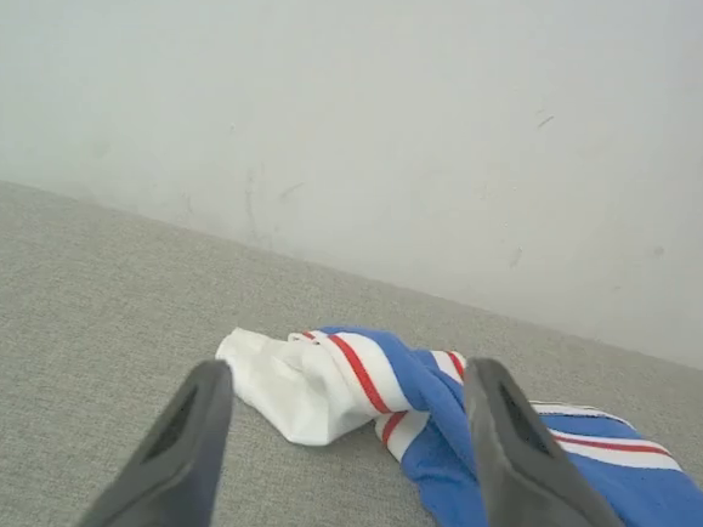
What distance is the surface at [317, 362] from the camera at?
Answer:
Around 10.1 in.
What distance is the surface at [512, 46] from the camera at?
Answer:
Around 19.3 in.
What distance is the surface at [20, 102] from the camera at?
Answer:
Around 22.0 in.
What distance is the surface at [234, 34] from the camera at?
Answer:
Around 20.1 in.
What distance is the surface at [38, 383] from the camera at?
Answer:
Around 10.8 in.
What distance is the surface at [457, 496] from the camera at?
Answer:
Around 9.7 in.
